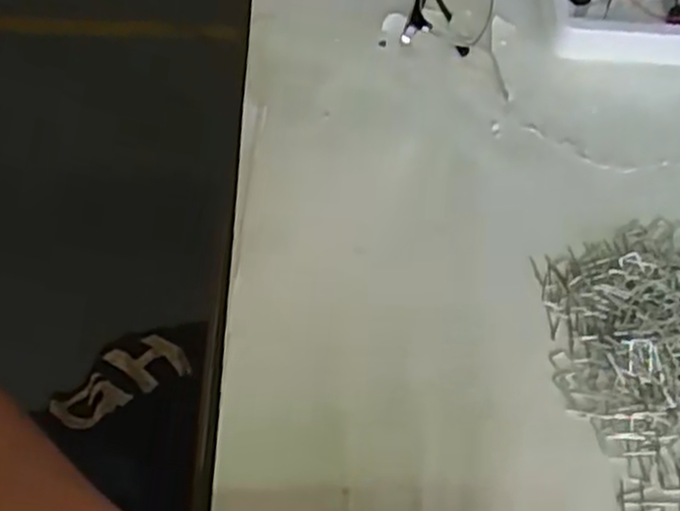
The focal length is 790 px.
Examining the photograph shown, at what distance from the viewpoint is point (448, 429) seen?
0.304 meters

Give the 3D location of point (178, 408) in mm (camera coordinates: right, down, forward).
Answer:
(-99, 94, 495)

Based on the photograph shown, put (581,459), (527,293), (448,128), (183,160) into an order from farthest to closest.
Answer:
(183,160) → (448,128) → (527,293) → (581,459)

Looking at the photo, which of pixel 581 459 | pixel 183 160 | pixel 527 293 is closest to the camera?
pixel 581 459

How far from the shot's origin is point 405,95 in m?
0.380

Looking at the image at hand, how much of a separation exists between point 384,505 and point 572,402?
8.5cm

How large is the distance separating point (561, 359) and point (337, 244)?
105 millimetres

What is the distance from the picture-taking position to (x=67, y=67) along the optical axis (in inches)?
46.72

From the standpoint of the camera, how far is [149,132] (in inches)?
48.47

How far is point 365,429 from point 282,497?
40 millimetres

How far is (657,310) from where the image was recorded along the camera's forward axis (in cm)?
32.1

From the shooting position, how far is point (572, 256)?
0.341 meters

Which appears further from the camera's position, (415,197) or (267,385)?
(415,197)

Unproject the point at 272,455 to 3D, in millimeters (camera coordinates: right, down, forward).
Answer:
(-25, 74, 298)

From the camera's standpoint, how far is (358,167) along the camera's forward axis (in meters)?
0.359

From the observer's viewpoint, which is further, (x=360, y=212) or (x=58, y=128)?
(x=58, y=128)

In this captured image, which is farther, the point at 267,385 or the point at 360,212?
the point at 360,212

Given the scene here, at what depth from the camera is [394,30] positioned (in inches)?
15.59

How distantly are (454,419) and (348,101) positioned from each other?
163mm

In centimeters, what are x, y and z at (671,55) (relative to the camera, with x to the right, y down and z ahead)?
(16.7, -10.1, 38.3)

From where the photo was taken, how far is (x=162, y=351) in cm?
54.6

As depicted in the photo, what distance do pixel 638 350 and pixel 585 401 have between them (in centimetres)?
2.9

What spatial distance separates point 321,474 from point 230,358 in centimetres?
5.8
